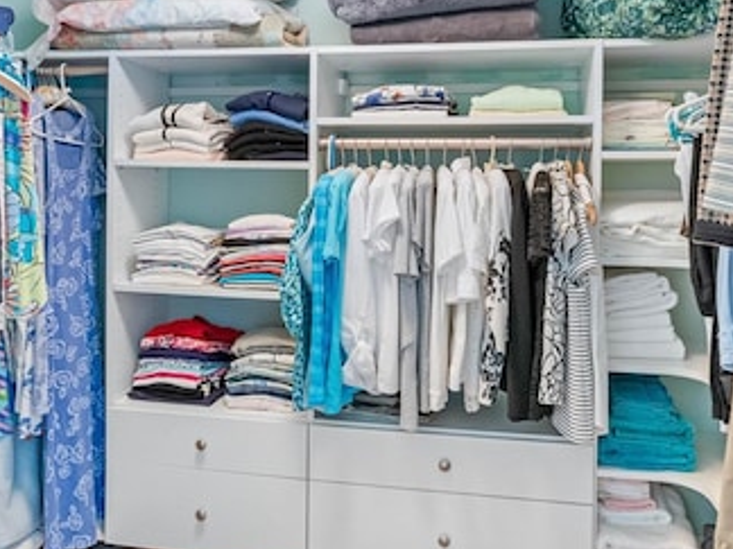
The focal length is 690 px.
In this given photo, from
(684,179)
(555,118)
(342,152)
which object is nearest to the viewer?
(684,179)

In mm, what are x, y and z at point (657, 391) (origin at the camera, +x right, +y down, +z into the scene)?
(875, 348, 2092)

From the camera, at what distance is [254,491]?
217cm

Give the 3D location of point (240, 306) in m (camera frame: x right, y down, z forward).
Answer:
(-0.45, 0.11, 2.50)

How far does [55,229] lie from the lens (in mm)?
2108

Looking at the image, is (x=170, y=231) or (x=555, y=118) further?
(x=170, y=231)

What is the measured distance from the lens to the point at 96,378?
2331 mm

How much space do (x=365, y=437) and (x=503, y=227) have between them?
0.75 meters

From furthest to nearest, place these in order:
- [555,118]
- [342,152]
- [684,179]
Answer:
[342,152] → [555,118] → [684,179]

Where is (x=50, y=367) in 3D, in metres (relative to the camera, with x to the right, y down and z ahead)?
(-0.97, 0.28, 2.15)

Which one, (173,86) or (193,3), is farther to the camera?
(173,86)

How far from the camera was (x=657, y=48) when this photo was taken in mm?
1867

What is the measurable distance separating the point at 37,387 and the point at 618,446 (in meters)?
1.71

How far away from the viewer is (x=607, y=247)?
6.46 feet

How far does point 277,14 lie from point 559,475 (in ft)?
5.37

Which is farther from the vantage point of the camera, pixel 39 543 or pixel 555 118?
pixel 39 543

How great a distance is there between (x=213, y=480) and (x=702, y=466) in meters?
1.46

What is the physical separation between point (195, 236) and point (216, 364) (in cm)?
43

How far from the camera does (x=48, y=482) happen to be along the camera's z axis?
2.19 metres

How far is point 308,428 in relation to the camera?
211cm

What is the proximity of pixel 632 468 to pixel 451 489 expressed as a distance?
1.70 ft

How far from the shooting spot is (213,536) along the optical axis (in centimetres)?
220

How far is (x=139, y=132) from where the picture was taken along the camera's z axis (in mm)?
2255
